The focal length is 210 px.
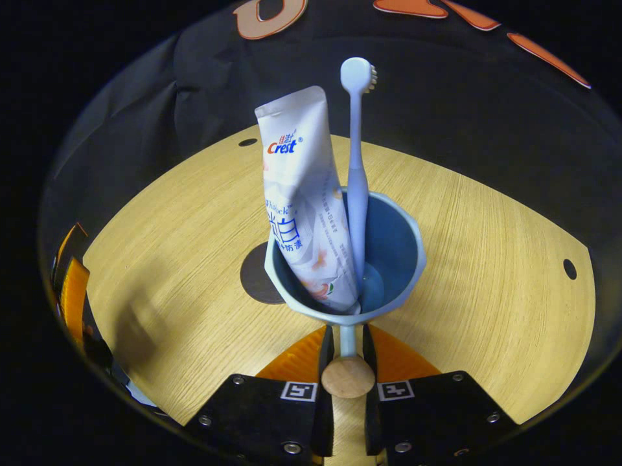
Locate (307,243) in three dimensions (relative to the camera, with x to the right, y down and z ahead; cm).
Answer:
(-0.2, 0.5, 10.0)

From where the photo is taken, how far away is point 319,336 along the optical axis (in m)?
0.113

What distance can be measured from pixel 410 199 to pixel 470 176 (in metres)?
0.181

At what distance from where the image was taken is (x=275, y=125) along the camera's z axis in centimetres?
7.7

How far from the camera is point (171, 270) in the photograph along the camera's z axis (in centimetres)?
25.5

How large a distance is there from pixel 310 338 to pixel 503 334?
0.710 ft

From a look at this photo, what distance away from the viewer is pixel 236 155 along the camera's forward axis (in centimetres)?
46.0

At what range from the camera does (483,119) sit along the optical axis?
19.2 cm

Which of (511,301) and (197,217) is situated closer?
(511,301)

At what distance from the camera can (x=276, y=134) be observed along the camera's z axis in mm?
79

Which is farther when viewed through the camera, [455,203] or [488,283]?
[455,203]

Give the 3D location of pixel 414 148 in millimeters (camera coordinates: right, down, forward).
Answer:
(199, -197, 352)

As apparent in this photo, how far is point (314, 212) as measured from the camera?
0.097 m

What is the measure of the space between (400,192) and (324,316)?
269mm

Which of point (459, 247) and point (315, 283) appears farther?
point (459, 247)

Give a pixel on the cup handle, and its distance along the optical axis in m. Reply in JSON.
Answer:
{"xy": [348, 375], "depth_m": 0.073}

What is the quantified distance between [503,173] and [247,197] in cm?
45.9

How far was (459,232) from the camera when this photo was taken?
23.0 cm
